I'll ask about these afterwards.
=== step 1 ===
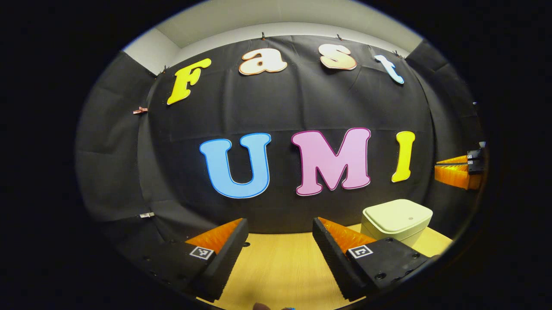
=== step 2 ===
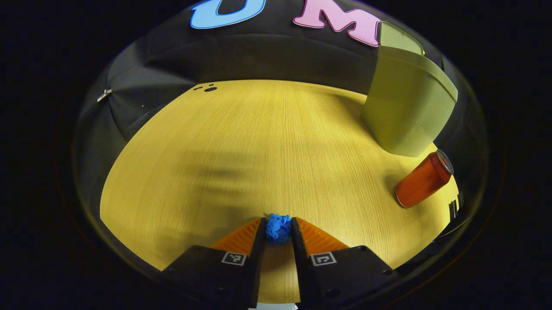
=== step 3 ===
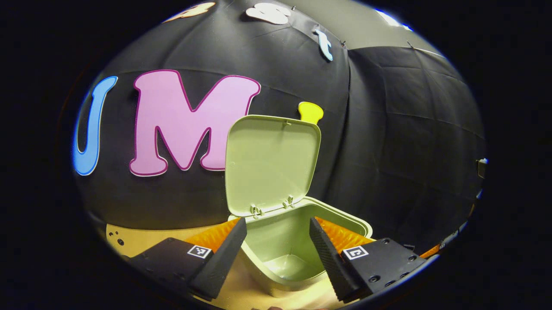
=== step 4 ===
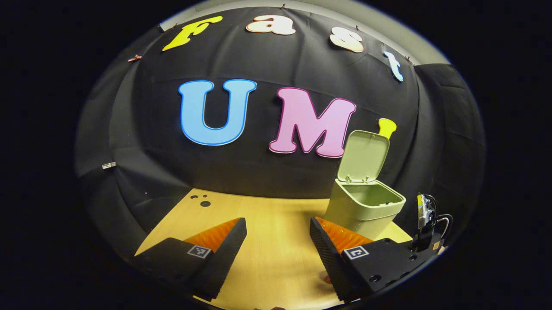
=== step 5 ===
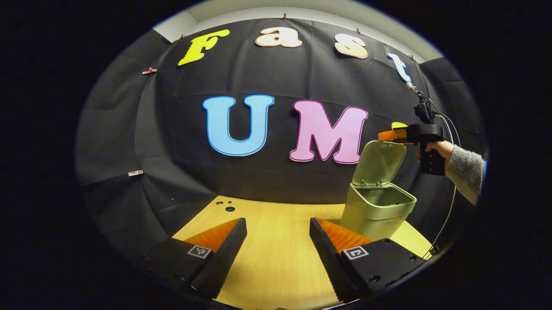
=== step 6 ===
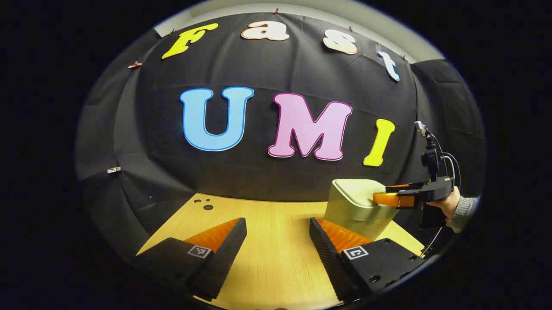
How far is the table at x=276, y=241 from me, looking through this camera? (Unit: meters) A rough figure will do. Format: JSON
{"value_m": 0.43}
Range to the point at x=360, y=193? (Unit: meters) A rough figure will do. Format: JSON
{"value_m": 0.31}
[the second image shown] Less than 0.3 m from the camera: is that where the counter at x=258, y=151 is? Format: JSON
{"value": true}
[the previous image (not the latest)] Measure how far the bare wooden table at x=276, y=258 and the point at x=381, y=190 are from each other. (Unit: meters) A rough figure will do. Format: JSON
{"value_m": 0.49}
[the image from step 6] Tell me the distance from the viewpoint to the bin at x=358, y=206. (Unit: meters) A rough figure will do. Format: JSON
{"value_m": 0.25}
